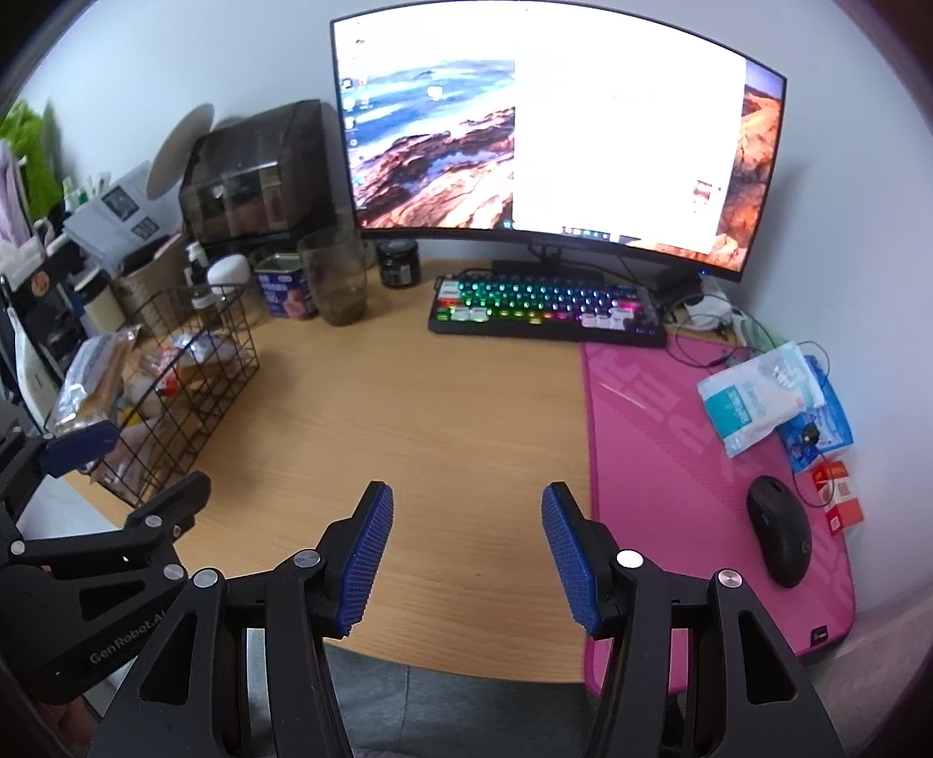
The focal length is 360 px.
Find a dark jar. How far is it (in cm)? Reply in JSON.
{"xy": [398, 263], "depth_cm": 50.2}
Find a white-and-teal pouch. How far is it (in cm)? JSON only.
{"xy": [753, 397], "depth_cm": 29.9}
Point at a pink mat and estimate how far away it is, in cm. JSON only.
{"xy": [659, 467], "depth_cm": 30.2}
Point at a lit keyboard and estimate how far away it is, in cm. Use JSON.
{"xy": [543, 306], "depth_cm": 44.3}
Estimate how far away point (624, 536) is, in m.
0.259
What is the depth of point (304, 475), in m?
0.307
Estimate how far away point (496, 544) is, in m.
0.263
